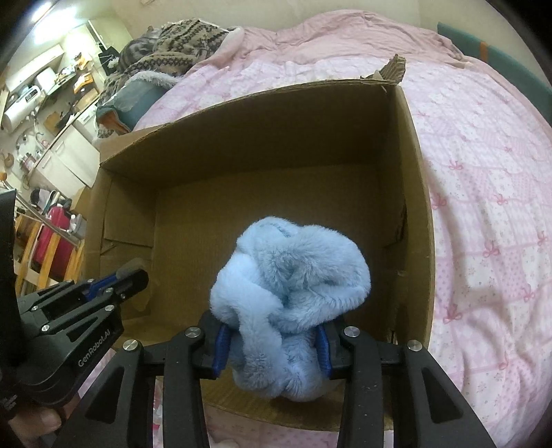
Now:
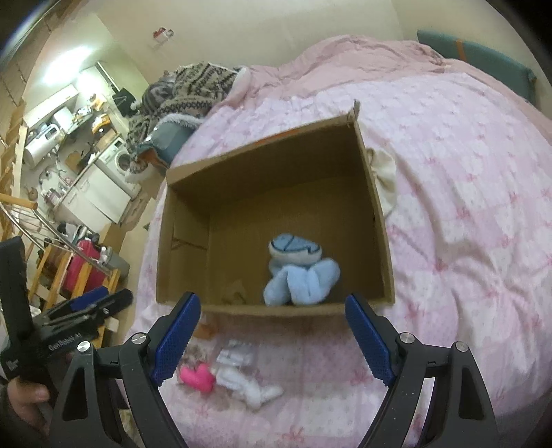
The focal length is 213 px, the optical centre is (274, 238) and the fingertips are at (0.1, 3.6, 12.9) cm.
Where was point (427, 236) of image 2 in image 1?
[446, 271]
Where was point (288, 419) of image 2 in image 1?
out of view
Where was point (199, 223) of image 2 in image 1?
[141, 213]
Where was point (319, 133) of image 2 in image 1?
[331, 92]
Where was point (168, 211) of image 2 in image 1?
[97, 200]
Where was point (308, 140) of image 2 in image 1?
[311, 102]
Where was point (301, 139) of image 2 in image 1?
[301, 101]
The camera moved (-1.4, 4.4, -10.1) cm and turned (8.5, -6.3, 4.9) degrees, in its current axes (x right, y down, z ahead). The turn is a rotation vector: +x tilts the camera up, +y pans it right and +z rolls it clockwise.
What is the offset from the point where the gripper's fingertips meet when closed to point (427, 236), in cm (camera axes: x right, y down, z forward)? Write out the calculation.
Match in image 1: (446, 271)
Lens distortion: too large to triangulate
Depth ≈ 24.2 cm
Right of the camera ≈ 21.5 cm
Down from the camera ≈ -0.4 cm
Offset = (right, down, depth) − fingertips = (21.5, -0.4, 24.2) − (0.1, 3.6, 12.9) = (21.4, -4.0, 11.3) cm
If I closed now, would that point be between the fingertips? no
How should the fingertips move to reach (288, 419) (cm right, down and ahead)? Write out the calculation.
Match in image 1: out of view, so can't triangulate
Depth ≈ 16.8 cm
Right of the camera ≈ 1.5 cm
Down from the camera ≈ 19.7 cm
Offset = (right, down, depth) − fingertips = (1.5, 19.7, 16.8) − (0.1, 3.6, 12.9) = (1.4, 16.1, 3.9) cm
If I closed now, would that point be between the fingertips? no
